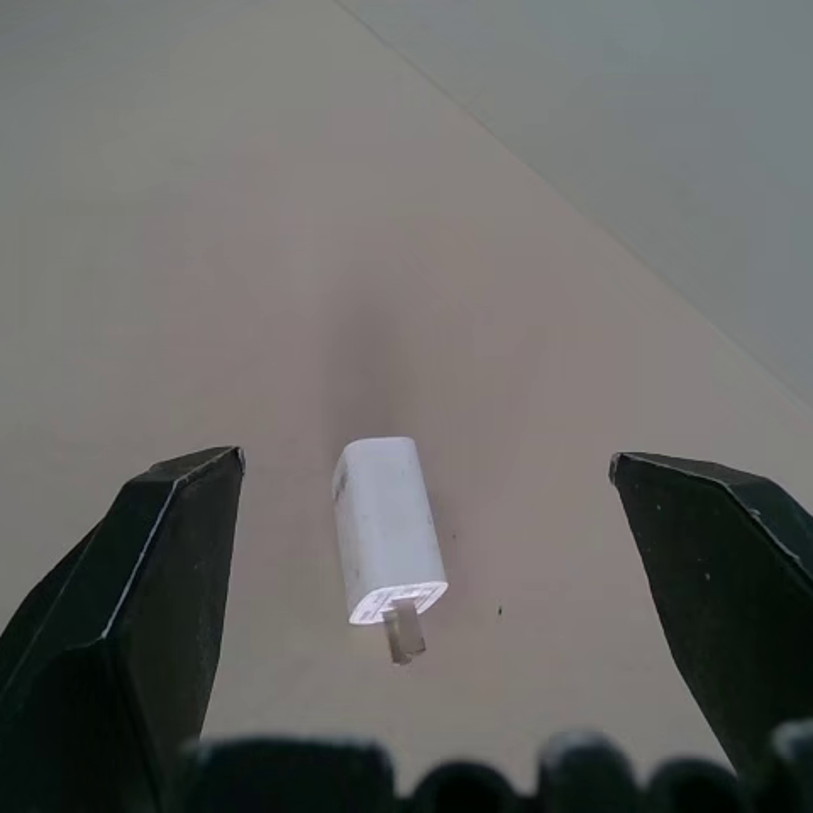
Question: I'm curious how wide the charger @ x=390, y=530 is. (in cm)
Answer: Roughly 2.9 centimeters

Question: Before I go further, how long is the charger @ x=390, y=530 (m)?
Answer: Roughly 0.066 meters

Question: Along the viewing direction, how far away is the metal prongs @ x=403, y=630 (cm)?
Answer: Roughly 19.5 centimeters

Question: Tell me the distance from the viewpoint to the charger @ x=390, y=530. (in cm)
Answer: Roughly 18.9 centimeters

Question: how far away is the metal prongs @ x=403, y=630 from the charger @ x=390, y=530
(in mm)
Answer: Roughly 31 millimeters

